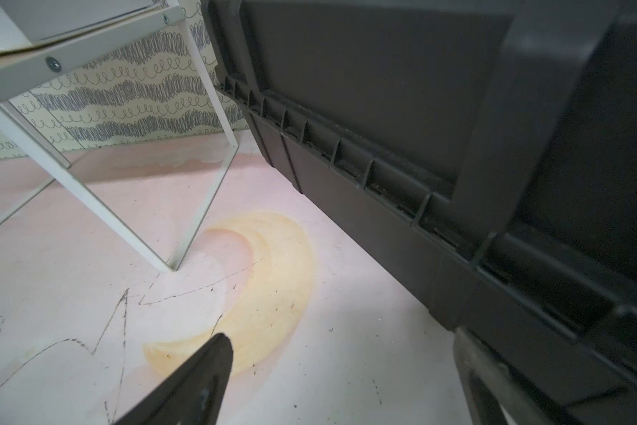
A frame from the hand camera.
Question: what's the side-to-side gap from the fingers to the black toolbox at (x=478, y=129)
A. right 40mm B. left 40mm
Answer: A.

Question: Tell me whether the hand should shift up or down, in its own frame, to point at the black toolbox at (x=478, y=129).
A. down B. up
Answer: B.

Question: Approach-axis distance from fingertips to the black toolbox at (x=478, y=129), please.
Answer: 11mm

